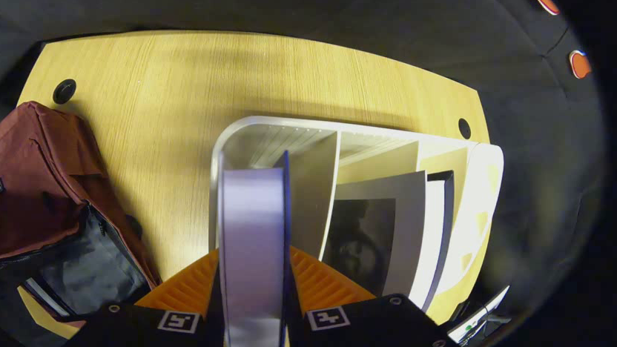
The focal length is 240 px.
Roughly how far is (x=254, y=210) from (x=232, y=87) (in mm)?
283

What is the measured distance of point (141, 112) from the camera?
0.921ft

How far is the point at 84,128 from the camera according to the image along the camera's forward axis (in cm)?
22.5

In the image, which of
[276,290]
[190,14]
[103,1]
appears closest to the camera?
[276,290]

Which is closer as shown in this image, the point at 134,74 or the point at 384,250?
the point at 384,250

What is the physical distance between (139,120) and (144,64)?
0.388 feet

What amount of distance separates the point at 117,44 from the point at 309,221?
461mm

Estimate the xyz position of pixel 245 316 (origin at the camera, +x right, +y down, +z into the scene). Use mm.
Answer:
(-28, 91, 107)

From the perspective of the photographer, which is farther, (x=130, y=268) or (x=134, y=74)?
(x=134, y=74)

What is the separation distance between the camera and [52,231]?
0.460 feet

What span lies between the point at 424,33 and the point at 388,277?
0.349 metres

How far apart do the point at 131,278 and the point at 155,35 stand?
46.1 cm

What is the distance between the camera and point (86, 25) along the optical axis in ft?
0.588

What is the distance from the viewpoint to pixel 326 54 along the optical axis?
391 mm

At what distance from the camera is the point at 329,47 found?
0.396m

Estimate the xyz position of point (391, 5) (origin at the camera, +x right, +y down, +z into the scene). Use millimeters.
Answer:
(120, -217, 207)

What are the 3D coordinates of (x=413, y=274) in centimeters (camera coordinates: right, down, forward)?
(6.9, 7.1, 12.6)

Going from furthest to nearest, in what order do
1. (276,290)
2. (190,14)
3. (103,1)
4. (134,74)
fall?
1. (134,74)
2. (190,14)
3. (103,1)
4. (276,290)

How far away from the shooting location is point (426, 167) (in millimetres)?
286

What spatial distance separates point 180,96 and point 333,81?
25.8 centimetres

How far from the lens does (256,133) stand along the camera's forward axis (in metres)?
0.167

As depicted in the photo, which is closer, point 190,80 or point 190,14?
point 190,14

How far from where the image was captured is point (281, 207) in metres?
0.126
